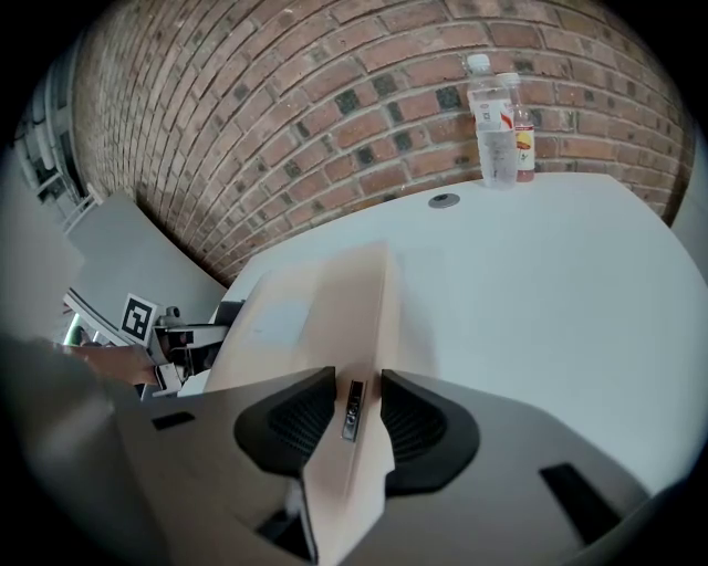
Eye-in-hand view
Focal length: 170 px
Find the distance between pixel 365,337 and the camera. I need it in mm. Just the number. 121
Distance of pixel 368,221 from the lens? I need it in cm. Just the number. 35.0
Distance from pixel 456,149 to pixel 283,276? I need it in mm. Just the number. 402
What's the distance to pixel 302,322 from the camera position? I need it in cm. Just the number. 14.6
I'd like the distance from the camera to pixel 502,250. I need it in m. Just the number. 0.164
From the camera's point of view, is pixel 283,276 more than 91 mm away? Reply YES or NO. YES.
